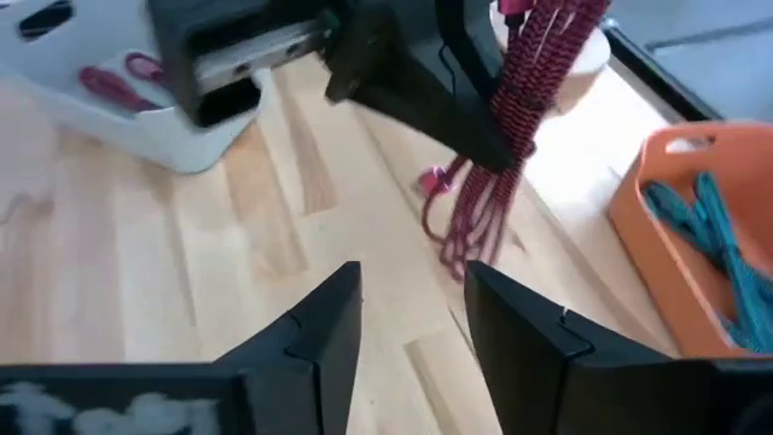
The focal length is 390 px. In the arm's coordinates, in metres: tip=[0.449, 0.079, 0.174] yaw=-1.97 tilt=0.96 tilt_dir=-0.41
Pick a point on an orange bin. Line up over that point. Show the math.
Orange bin: at (691, 290)
Where the gripper would land: (395, 398)
Gap right in the image ≈ 0.205 m
Gap up in the image ≈ 0.064 m
Image right, in the arm's axes = (cos(yaw), sin(yaw)) = (cos(-1.97), sin(-1.97)) = (-0.389, -0.921)
Image up, in the arm's axes = (-sin(yaw), cos(yaw)) = (0.921, -0.389)
Move = gap right × image right + gap up × image up = 0.205 × (-0.389, -0.921) + 0.064 × (0.921, -0.389) = (-0.021, -0.214) m
Goal = tip + move = (0.449, 0.079) + (-0.021, -0.214) = (0.428, -0.135) m
Distance to move = √((-0.021)² + (-0.214)²) = 0.215 m
Lined up before the move (within 0.02 m)? 0.215 ≥ 0.02, so no
